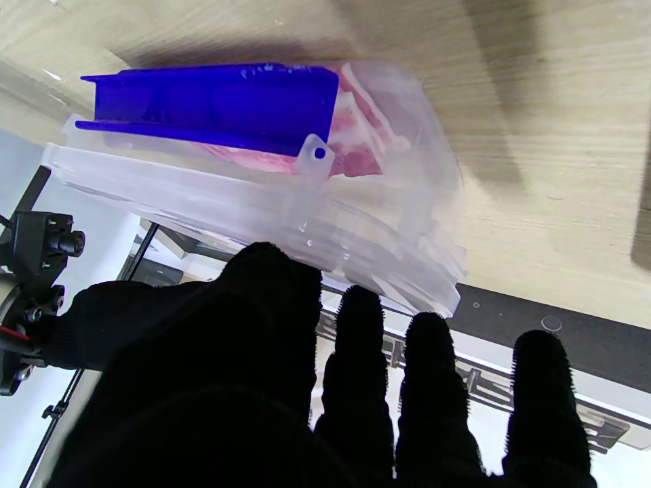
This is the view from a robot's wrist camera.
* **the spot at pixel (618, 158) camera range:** 13.5 cm
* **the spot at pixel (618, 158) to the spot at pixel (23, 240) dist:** 32.7 cm
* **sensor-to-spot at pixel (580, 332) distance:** 44.4 cm
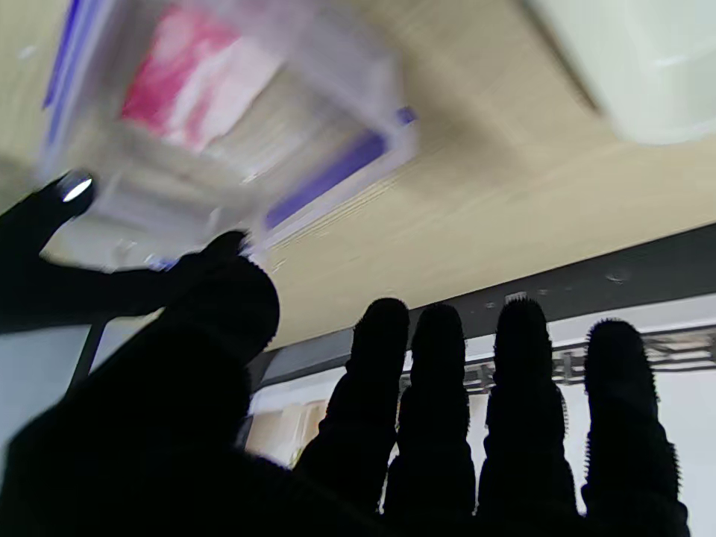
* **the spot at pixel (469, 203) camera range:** 38.1 cm
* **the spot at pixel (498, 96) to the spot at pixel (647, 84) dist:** 8.5 cm
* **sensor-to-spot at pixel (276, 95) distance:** 26.2 cm
